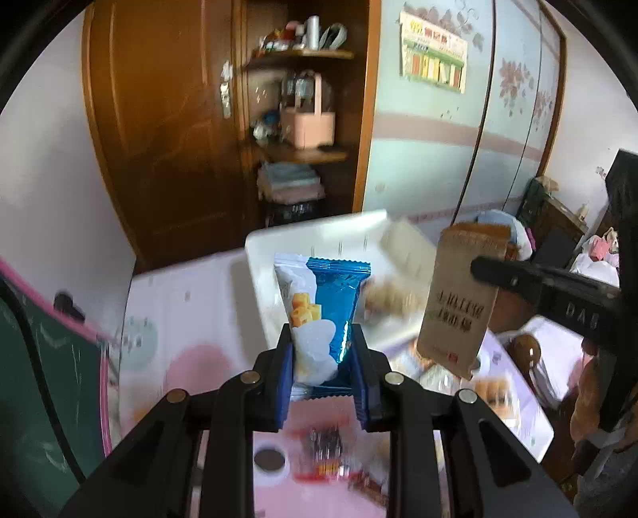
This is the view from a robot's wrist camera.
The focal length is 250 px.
**The red-trimmed packet at 325,450 — depth?
1. 0.784 meters
2. 0.248 meters
3. 0.441 meters**
2. 0.248 meters

**How far away does the dark round disc at 270,460 sit from the point where this was shot?
1. 0.242 meters
2. 0.134 meters**
1. 0.242 meters

**Work out how far the white tray at 319,235 is from the pink caddy at 308,124.
1. 0.375 meters
2. 0.642 meters**
2. 0.642 meters

**Is the camera closer to the blue-and-white snack packet at 323,315 than to pixel 129,359?
1. Yes
2. No**
1. Yes

**What depth does the camera see the pink caddy at 308,124 at?
1. 3.039 meters
2. 0.851 meters
3. 1.988 meters
4. 1.301 meters**
2. 0.851 meters

**With the desk at 191,359 as zero, what's the depth of the brown wooden door at 159,132?
1. 0.631 meters
2. 1.012 meters**
1. 0.631 meters

